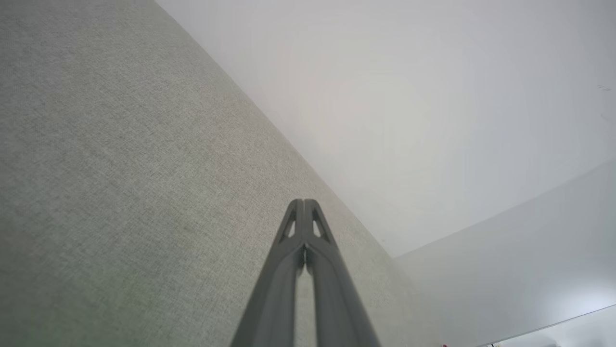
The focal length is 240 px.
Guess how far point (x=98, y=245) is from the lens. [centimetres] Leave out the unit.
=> 13.7
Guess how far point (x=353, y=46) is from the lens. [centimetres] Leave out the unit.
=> 52.1
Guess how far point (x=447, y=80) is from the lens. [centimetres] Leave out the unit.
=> 53.4
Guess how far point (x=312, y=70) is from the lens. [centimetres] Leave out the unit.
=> 55.8
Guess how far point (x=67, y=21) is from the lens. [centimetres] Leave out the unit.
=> 20.3
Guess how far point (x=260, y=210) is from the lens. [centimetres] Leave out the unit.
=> 25.9
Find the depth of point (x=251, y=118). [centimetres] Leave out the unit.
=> 37.7
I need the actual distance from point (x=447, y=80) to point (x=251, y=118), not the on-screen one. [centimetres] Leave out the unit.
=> 45.9
